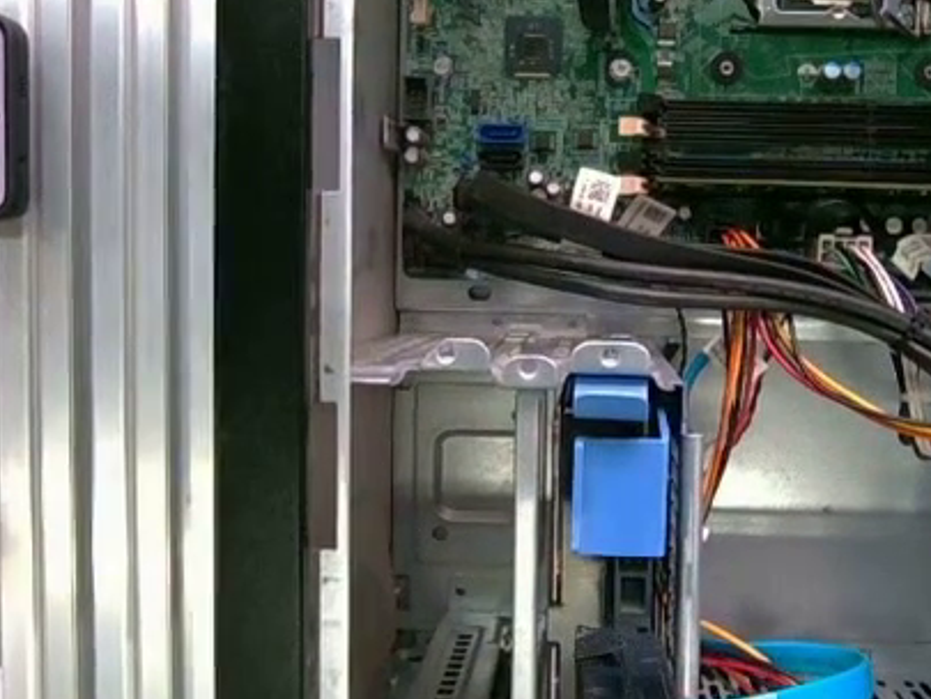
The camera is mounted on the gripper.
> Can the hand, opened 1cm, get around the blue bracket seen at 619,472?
no
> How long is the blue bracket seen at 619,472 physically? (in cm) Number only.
4.0
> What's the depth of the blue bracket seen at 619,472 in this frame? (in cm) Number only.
20.2
